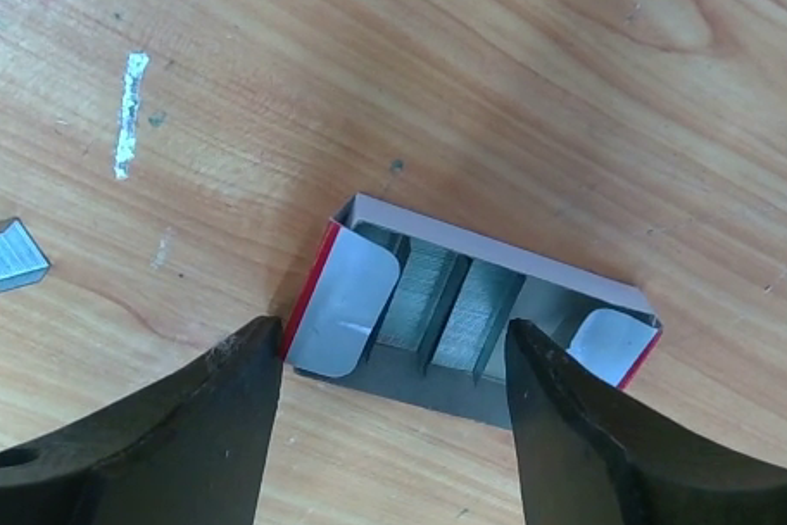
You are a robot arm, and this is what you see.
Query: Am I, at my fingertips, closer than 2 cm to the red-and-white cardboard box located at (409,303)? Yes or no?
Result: Yes.
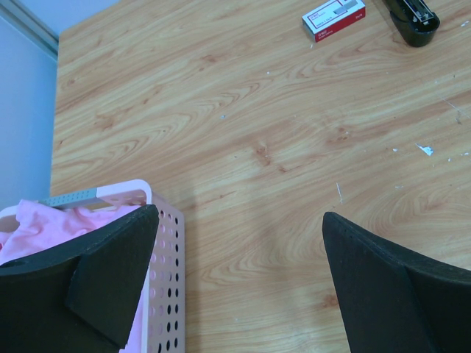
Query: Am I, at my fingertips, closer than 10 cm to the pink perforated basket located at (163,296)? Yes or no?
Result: No.
